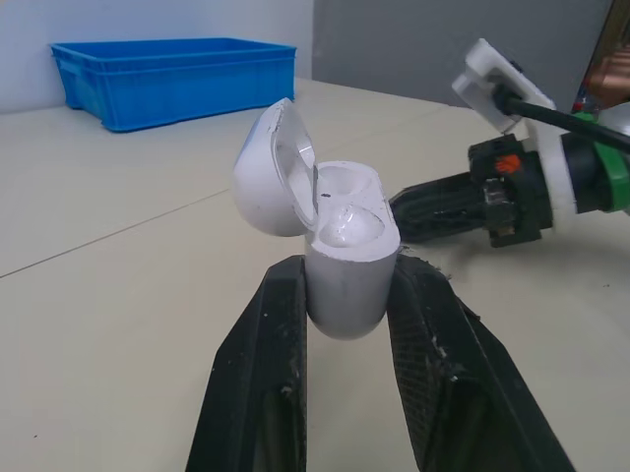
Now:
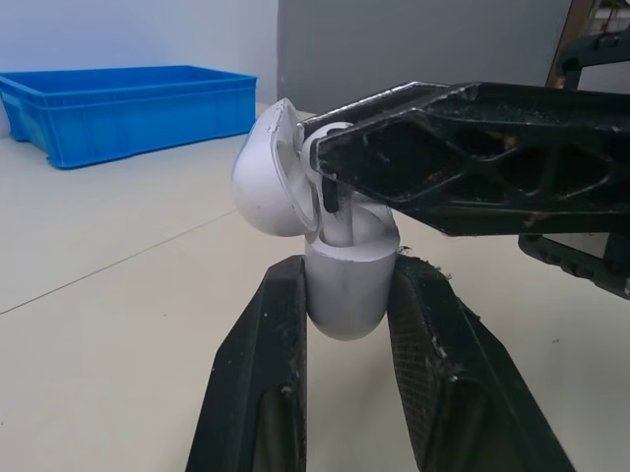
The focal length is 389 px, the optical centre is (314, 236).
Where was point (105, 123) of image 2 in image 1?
[154, 89]
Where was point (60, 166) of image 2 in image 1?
[113, 129]
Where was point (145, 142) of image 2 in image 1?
[189, 109]
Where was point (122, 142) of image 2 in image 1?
[169, 108]
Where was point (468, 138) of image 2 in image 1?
moved
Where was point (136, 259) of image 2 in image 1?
[190, 211]
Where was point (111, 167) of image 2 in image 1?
[160, 132]
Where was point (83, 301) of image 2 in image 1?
[146, 244]
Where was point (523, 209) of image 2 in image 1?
moved
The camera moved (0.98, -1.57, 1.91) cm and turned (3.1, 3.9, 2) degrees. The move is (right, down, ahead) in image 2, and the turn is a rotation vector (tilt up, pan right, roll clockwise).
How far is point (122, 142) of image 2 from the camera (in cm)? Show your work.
Same point in image 1: (169, 108)
Lens distortion: small
With the camera's turn undone = (169, 108) rotated by (-3.1, -3.9, -2) degrees = (137, 133)
Shift in x = 137 - 122 = 15 px
Pixels from centre = 137 - 314 = -177 px
Depth = (focal length × move right - pixels from centre × move ahead) / shift = (389 × 0.98 - (-177) × 1.91) / 15 = (381.22 - (-338.07)) / 15 = 719.29 / 15 = 48.0 cm
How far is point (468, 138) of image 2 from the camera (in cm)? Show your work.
Same point in image 1: it moved, so can't triangulate
Estimated depth ≈ 6.6 cm
